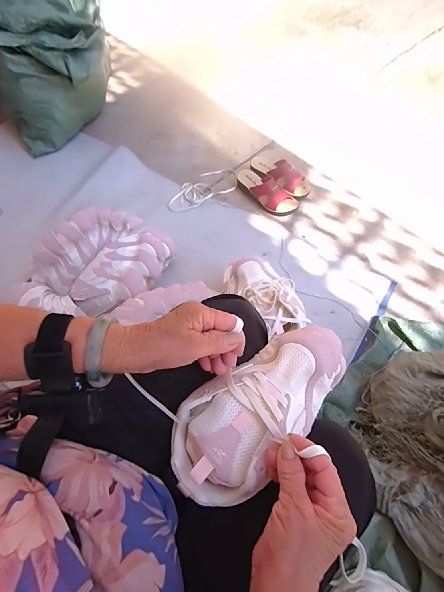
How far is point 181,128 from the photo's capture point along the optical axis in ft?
3.83

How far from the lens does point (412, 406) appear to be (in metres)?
0.60

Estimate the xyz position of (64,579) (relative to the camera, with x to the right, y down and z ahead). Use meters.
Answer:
(-0.099, 0.177, 0.192)

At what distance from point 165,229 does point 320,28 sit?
1.32m

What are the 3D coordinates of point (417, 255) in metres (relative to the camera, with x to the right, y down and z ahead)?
(0.575, -0.118, 0.903)

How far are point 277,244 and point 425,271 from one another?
16.93 inches

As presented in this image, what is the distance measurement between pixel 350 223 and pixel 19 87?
113.4 cm

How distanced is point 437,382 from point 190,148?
40.27 inches

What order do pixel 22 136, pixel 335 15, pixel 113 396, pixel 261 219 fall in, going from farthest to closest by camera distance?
pixel 335 15 > pixel 22 136 > pixel 261 219 > pixel 113 396

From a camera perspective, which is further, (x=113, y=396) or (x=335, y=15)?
(x=335, y=15)

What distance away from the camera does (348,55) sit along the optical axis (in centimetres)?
135.0

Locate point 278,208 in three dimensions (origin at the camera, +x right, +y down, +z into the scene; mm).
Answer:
(177, -274, 960)

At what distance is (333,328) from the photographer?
2.648 ft

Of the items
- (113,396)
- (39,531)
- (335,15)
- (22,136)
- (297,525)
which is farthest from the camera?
(335,15)

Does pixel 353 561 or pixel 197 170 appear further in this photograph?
pixel 197 170

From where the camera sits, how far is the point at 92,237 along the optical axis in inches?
31.68

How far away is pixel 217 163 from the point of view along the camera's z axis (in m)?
1.07

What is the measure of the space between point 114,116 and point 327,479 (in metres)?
1.42

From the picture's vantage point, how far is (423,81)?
1.29 metres

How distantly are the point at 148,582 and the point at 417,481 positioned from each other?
53.7cm

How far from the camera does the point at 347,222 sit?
96.4 centimetres

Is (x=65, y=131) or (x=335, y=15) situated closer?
(x=65, y=131)

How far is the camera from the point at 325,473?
0.846 ft
